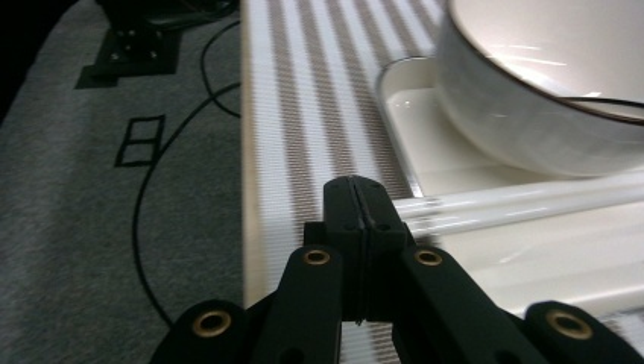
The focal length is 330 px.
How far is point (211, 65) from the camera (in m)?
1.262
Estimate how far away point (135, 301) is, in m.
0.774
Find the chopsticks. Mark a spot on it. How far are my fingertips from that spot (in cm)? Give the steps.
Where the fingertips would meet: pixel (350, 204), depth ~ 11.4 cm
Chopsticks: pixel (524, 203), depth ~ 15.9 cm
Ahead = object depth - fingertip depth = 15.9 - 11.4 = 4.5 cm
Right of the fingertips ~ 8.8 cm
Down from the fingertips ~ 0.3 cm
Total distance = sqrt(ahead**2 + right**2 + down**2) = sqrt(4.5**2 + 8.8**2 + 0.3**2) = 9.9 cm
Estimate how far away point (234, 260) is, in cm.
83.5
